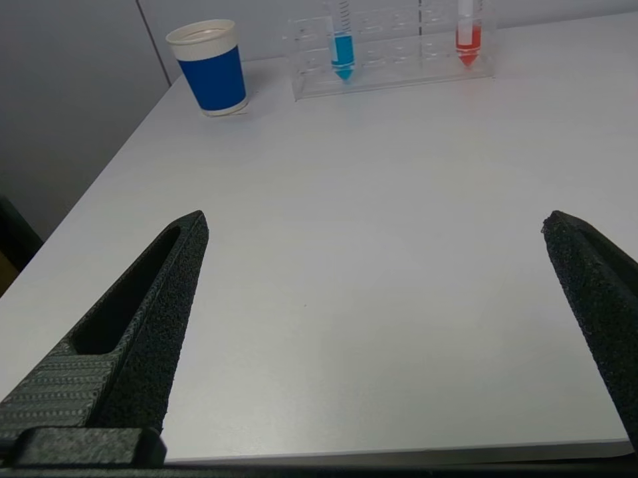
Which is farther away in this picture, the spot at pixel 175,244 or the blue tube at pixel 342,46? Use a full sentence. Of the spot at pixel 175,244 and the blue tube at pixel 342,46, the more distant from the viewpoint is the blue tube at pixel 342,46.
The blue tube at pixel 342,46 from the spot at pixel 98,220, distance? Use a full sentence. Between the blue tube at pixel 342,46 and the spot at pixel 98,220, the distance is 12.5 in.
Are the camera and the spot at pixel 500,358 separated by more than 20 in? No.
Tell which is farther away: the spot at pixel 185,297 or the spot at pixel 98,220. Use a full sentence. In terms of distance to the camera, between the spot at pixel 185,297 and the spot at pixel 98,220 the larger belongs to the spot at pixel 98,220.
